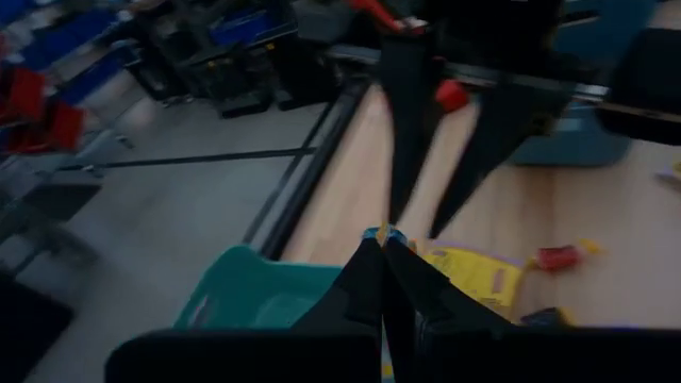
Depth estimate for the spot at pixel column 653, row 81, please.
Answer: 11.8 cm.
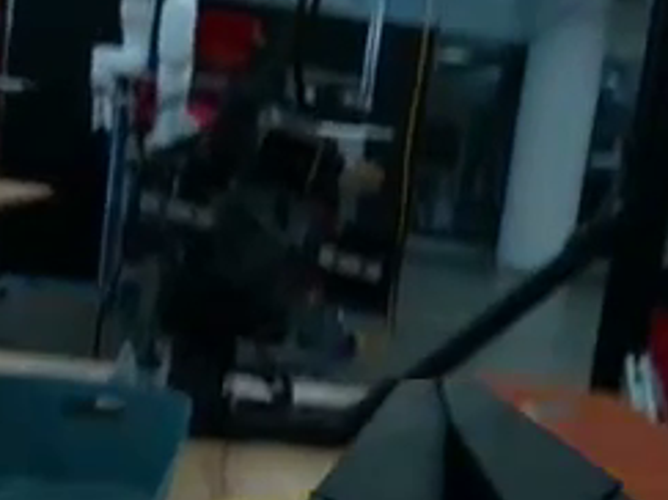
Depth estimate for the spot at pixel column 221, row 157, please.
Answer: 64.3 cm.
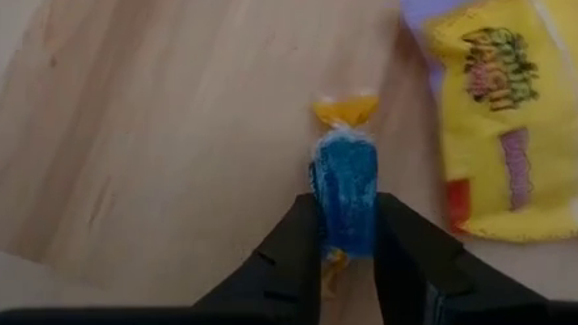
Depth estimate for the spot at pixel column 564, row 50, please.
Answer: 11.1 cm.
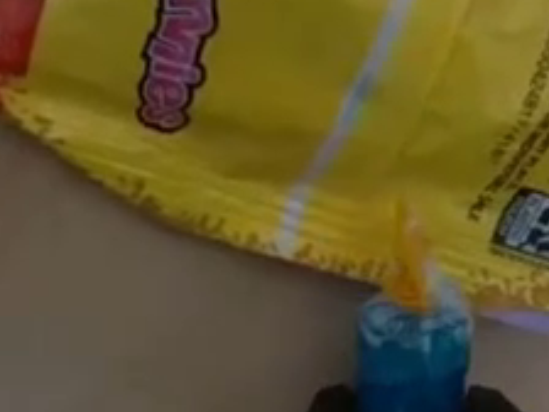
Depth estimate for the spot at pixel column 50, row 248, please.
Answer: 8.9 cm.
